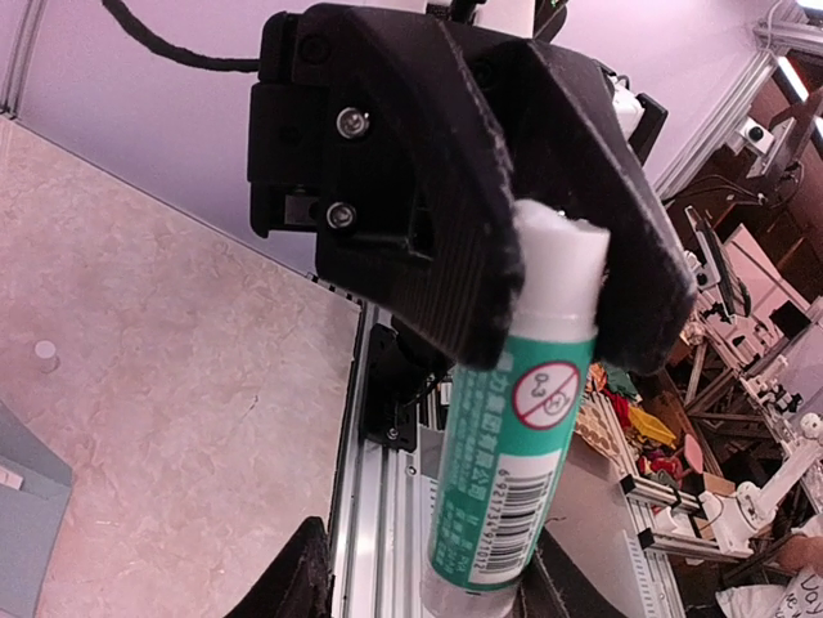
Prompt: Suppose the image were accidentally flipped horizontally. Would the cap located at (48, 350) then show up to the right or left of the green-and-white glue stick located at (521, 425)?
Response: right

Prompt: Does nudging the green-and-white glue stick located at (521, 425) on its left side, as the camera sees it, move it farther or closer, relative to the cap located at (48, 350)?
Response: farther

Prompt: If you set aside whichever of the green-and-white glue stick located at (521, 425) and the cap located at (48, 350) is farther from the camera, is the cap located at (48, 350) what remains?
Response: no

